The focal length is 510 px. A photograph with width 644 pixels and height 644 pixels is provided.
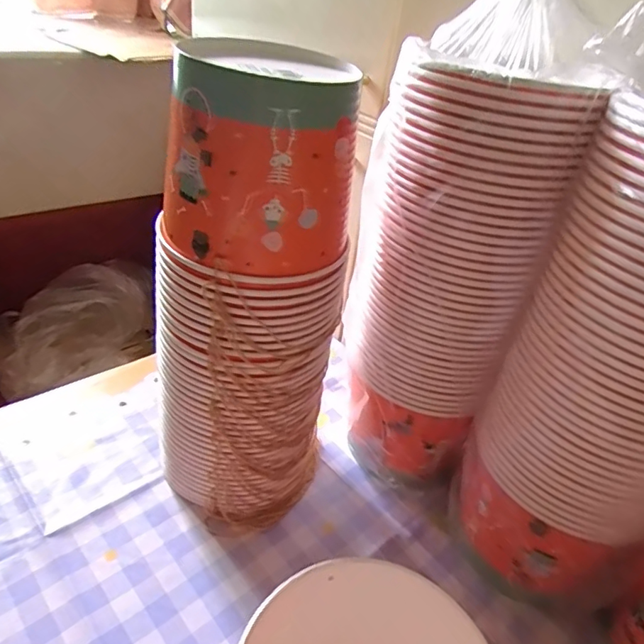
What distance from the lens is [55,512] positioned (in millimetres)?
500

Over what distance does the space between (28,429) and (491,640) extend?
0.524 metres

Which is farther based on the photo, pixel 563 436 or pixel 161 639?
pixel 161 639

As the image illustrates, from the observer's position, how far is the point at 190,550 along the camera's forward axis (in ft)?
1.609

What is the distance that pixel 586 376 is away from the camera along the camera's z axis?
348 mm

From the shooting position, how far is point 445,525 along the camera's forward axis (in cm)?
54.6

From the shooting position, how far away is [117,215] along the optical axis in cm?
98.4

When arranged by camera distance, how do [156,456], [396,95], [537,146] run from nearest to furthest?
[537,146] → [396,95] → [156,456]

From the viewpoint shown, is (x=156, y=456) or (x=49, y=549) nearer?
(x=49, y=549)

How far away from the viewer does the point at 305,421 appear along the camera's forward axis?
19.91 inches

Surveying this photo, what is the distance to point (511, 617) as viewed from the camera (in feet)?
1.578

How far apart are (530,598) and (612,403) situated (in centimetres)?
25.4

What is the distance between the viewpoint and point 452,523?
0.535 m

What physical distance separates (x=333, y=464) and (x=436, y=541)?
141 mm

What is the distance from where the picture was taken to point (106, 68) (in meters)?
0.873

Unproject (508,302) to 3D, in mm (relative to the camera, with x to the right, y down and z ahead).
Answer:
(156, -16, 430)

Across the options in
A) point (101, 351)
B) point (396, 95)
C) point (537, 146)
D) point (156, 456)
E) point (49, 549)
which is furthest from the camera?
point (101, 351)

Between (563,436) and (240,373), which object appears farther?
(240,373)

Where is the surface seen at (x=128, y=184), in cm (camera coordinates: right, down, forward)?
(-44.1, -31.4, 116.5)

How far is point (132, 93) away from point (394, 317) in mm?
782

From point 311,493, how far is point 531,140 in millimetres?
410

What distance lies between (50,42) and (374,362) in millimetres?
999

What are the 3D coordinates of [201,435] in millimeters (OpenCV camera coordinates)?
(-110, 103, 465)
